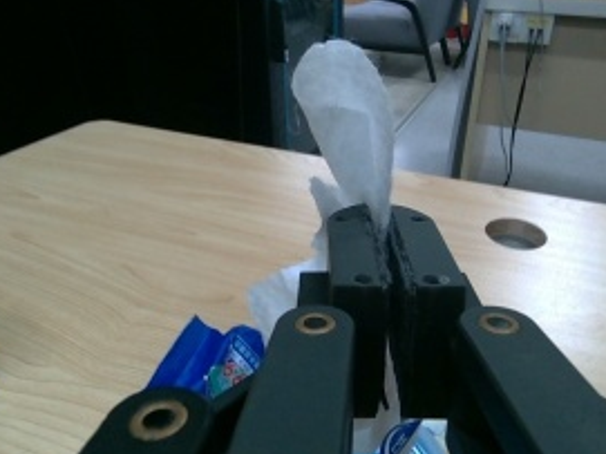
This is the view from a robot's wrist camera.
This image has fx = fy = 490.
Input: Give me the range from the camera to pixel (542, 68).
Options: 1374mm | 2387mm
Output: 1374mm
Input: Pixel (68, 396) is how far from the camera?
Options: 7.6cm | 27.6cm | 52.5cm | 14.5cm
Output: 27.6cm
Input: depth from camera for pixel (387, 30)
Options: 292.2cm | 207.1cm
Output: 292.2cm
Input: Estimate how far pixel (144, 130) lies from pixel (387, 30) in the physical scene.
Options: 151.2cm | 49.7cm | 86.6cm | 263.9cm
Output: 263.9cm
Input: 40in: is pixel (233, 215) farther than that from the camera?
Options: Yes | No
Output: No
